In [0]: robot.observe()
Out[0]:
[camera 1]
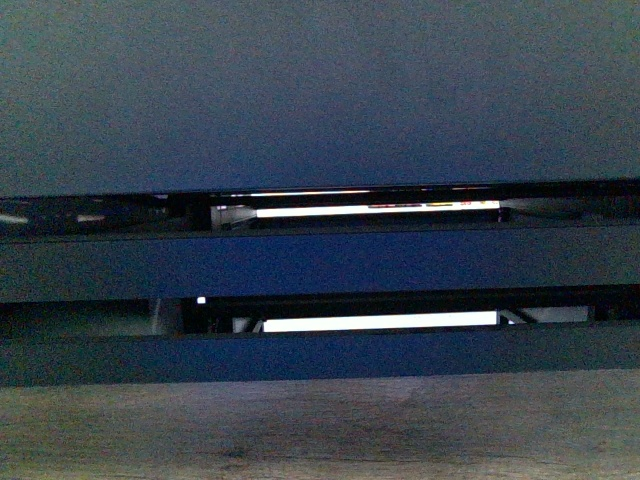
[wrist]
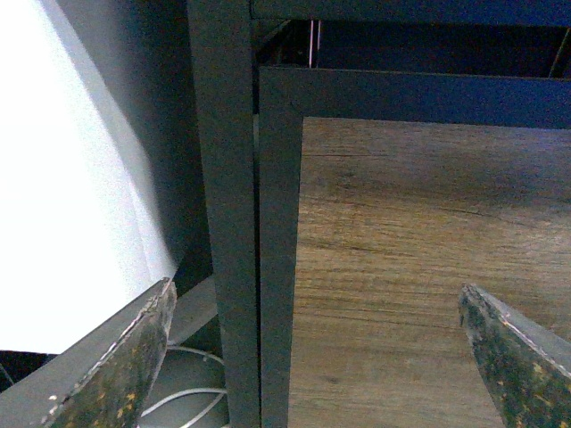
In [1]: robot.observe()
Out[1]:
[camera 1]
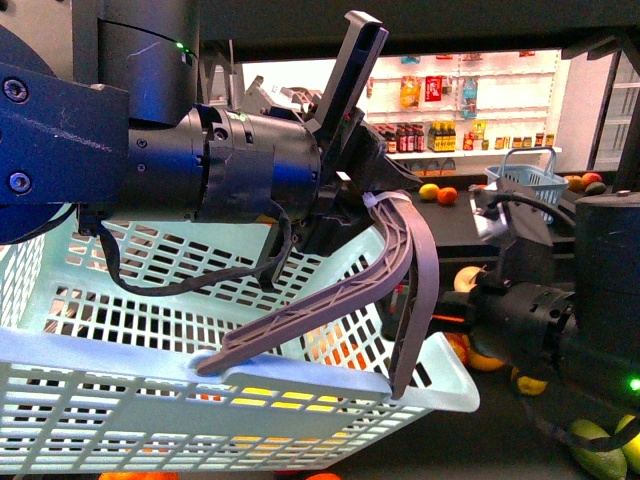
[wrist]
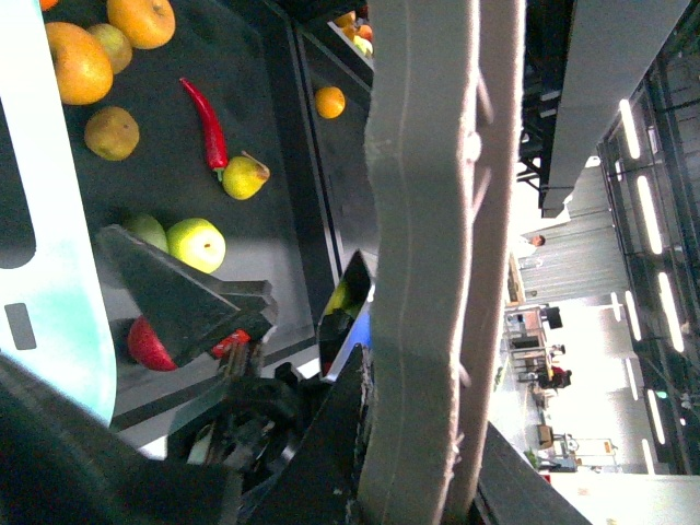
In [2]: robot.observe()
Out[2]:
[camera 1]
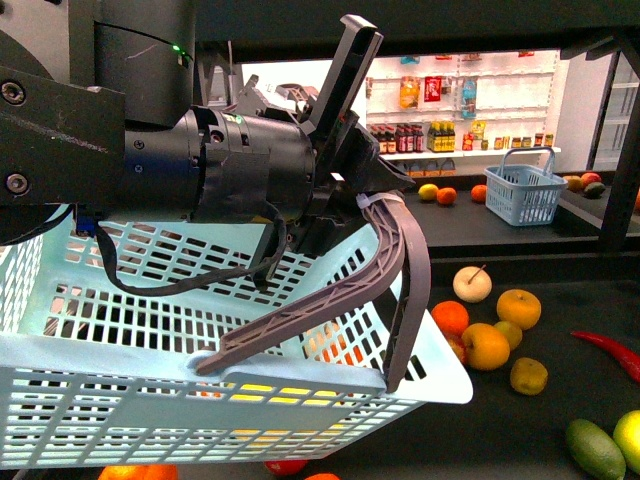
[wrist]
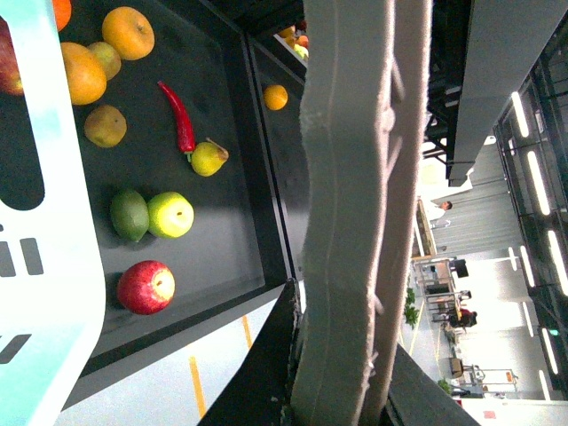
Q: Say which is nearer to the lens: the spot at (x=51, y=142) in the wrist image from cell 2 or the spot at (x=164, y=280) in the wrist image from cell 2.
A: The nearer one is the spot at (x=51, y=142) in the wrist image from cell 2.
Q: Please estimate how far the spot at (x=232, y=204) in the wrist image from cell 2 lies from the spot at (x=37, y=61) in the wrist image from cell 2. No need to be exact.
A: Best guess: 664 mm.
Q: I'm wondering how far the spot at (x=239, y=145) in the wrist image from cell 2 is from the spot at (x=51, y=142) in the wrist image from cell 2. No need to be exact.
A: Around 766 mm, point to point.
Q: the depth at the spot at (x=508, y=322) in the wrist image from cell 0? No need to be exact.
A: The depth is 81 mm.
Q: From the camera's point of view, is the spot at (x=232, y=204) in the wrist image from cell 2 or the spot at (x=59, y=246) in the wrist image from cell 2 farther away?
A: My answer is the spot at (x=232, y=204) in the wrist image from cell 2.
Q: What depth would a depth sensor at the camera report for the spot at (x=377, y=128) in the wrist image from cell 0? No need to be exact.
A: Roughly 230 mm from the viewpoint.
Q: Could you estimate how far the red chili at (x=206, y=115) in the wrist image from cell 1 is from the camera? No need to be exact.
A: It's 698 mm away.
